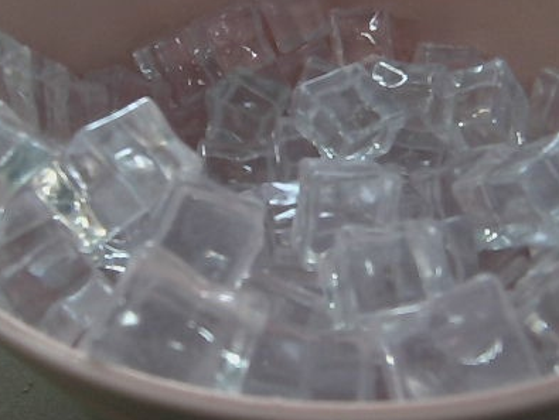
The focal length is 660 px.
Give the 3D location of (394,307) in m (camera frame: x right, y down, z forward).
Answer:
(0.022, 0.018, 0.126)

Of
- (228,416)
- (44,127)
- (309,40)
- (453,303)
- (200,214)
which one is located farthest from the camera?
(309,40)

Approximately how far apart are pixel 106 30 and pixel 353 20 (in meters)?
0.087

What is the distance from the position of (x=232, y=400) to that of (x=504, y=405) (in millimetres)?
36

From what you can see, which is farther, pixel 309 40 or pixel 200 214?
pixel 309 40

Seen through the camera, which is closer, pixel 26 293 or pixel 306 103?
pixel 26 293

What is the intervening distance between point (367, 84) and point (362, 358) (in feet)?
0.343

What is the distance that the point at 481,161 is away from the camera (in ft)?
0.546

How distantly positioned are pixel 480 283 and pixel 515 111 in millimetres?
93

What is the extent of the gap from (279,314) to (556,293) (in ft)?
0.170

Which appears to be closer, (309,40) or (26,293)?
(26,293)

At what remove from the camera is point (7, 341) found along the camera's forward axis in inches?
3.93

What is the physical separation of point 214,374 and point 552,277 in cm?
6.8

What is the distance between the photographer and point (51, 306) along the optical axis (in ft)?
0.406

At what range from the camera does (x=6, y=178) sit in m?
0.125

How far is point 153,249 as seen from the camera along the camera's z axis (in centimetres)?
10.9

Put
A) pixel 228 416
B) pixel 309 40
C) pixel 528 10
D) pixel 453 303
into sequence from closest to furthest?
pixel 228 416 < pixel 453 303 < pixel 528 10 < pixel 309 40

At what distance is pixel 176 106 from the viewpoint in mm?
224

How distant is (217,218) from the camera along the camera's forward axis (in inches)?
5.17

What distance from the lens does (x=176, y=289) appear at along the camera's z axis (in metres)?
0.108

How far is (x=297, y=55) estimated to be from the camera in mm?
235

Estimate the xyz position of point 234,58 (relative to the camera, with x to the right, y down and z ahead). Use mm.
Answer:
(-16, -54, 231)

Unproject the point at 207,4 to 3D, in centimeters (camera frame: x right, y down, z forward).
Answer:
(-2.6, -7.4, 23.2)
